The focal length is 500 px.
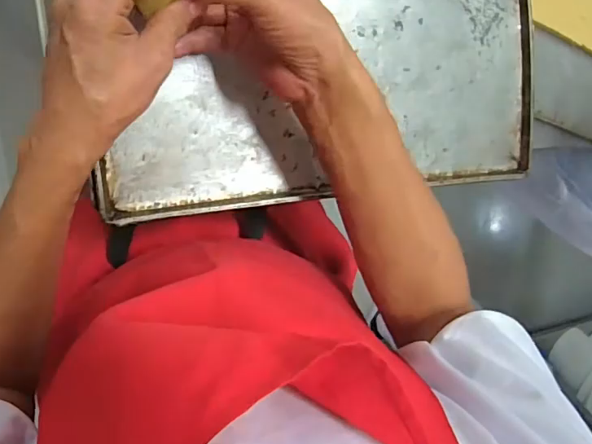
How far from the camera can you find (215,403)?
194 millimetres

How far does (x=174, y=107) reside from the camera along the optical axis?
1.281ft

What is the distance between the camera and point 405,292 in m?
0.391

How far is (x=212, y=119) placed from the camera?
40.5 cm

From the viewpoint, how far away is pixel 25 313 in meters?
0.287

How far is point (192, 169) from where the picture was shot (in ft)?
1.342

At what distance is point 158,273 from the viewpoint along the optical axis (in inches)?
15.26
